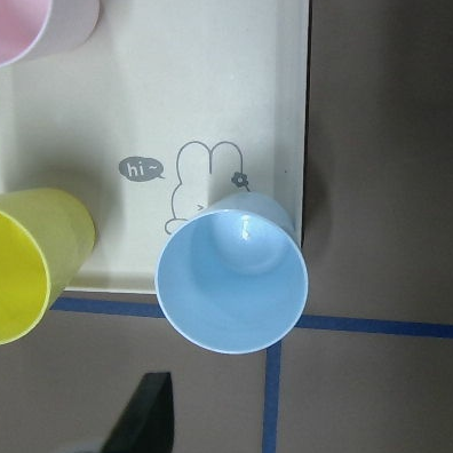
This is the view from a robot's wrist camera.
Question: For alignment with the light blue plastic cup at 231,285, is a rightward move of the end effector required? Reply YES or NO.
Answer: NO

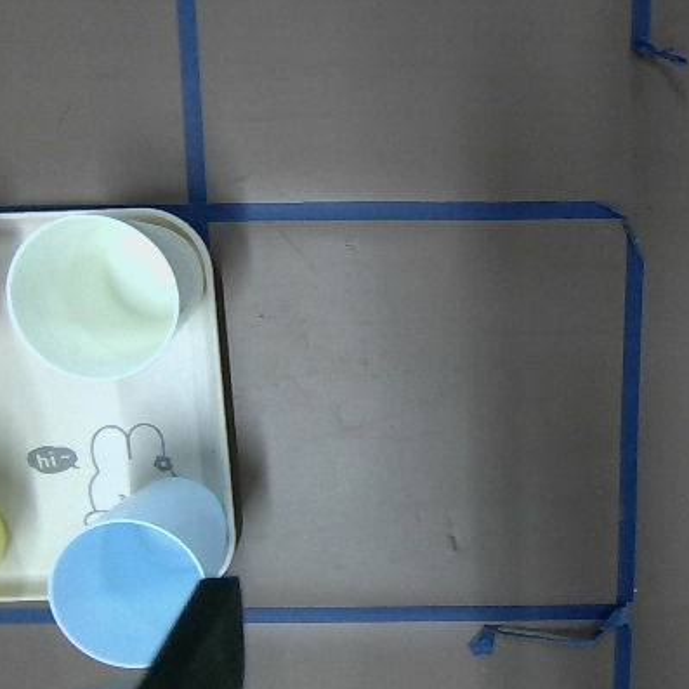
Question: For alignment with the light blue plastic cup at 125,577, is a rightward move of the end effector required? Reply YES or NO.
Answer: NO

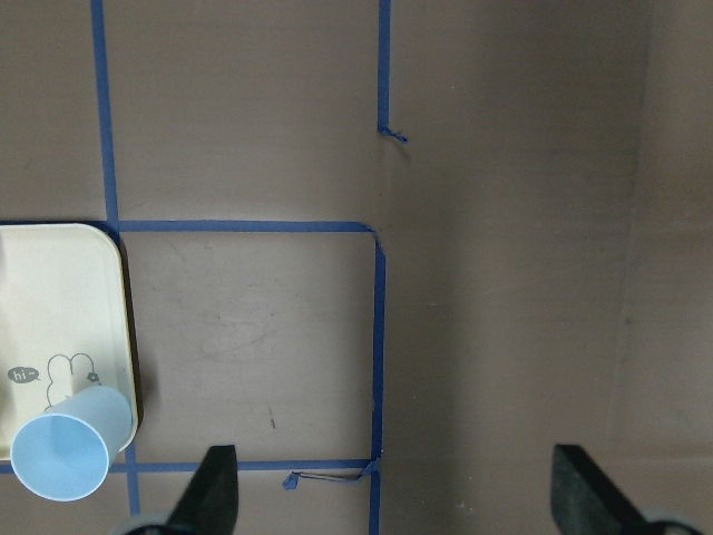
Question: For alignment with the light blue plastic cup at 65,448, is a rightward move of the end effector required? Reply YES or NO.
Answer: NO

